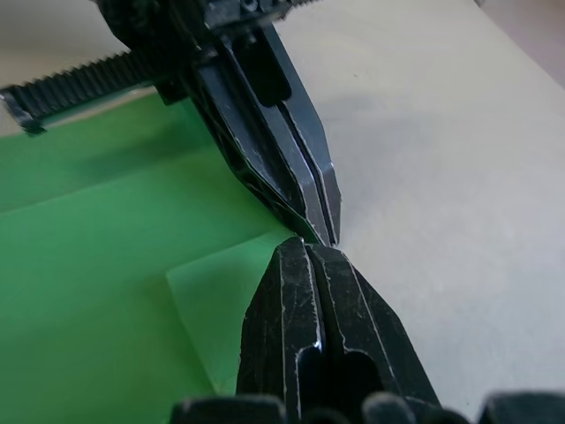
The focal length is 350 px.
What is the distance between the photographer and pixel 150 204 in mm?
118

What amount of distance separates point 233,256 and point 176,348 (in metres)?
0.033

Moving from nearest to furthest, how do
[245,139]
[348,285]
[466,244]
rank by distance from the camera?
[348,285], [245,139], [466,244]

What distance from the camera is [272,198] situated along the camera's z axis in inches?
4.50

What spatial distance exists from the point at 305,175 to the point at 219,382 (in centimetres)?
6.3

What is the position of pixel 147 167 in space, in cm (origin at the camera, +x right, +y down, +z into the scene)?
(-4.9, -1.5, 12.5)

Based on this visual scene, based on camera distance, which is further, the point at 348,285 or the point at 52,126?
the point at 52,126

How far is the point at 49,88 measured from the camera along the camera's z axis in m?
0.101

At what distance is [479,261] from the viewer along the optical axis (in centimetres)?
13.7

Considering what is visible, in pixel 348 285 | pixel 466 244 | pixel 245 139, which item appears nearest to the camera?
pixel 348 285

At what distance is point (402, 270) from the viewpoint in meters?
0.128

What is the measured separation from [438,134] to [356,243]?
0.272 feet

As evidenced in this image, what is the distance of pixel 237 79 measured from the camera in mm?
105

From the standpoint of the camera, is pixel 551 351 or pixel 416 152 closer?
pixel 551 351

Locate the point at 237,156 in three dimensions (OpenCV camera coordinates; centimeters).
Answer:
(-1.5, -1.7, 11.4)

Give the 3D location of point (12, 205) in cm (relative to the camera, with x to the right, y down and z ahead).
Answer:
(-8.8, -0.1, 11.0)

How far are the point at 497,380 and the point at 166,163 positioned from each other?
0.445ft

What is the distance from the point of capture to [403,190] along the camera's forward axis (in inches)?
5.85

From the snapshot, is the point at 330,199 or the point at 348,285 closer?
the point at 348,285

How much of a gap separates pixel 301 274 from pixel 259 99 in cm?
5.9

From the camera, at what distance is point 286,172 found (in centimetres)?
10.9

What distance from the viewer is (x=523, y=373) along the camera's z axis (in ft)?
0.375

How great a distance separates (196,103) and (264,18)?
0.112ft
